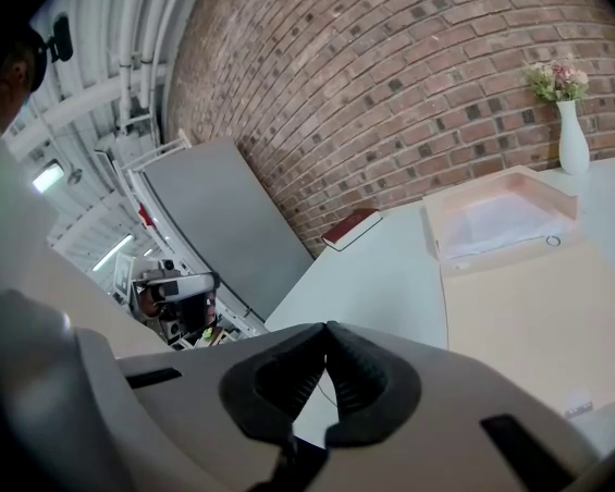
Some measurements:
Prompt: Quick sanity check: the spot at pixel x=279, y=199 more than 60 in out from the camera?
Response: No.

Prompt: Determine whether the spot at pixel x=356, y=245 is positioned farther from the camera than the spot at pixel x=244, y=111.
Response: No.

Prompt: need distance the spot at pixel x=281, y=295 to the spot at pixel x=279, y=199
No need to be exact. Reply in plain English.
Response: From the spot at pixel x=281, y=295 to the spot at pixel x=279, y=199 it is 25 in.

Prompt: the depth at the spot at pixel x=440, y=161? No need to be exact. Reply in plain English.
Response: The z-distance from the camera to the spot at pixel x=440, y=161 is 17 in.

Prompt: Give me the range from the camera to the spot at pixel x=401, y=291. No need to be exact. Reply in plain English.
Response: From the lens, the spot at pixel x=401, y=291 is about 12 in away.

Prompt: So how far away from us is the spot at pixel x=354, y=115 in this picture? No need to be exact. Reply in plain English.
Response: From the viewpoint of this photo, the spot at pixel x=354, y=115 is 20 in away.

Prompt: Checking: how far is the spot at pixel x=281, y=295 from my camera right now? No need to be exact. Reply in plain English.
Response: The distance between the camera and the spot at pixel x=281, y=295 comes out to 38 in.

